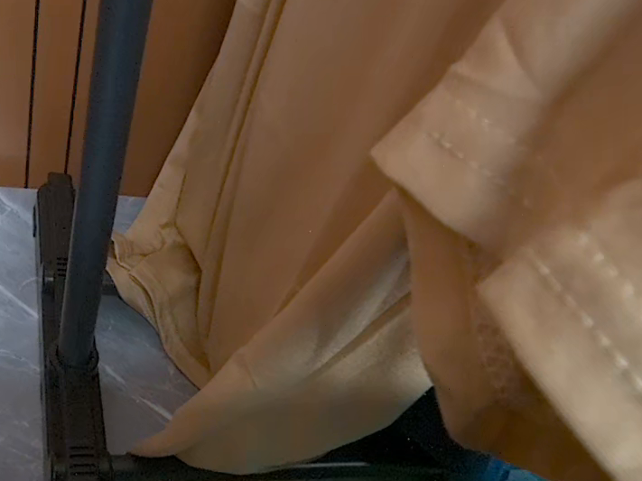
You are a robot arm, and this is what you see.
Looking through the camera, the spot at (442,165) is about 16.7 centimeters away.
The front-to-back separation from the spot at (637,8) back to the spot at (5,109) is 35.4 centimeters.
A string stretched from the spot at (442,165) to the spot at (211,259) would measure 25.9 centimeters.
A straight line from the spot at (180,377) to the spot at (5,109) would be 26.5 centimeters long.
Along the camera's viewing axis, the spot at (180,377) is 44.0 centimeters out.
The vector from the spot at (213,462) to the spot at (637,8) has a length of 26.5 centimeters.
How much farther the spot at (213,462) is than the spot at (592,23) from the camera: 17.2 centimeters.
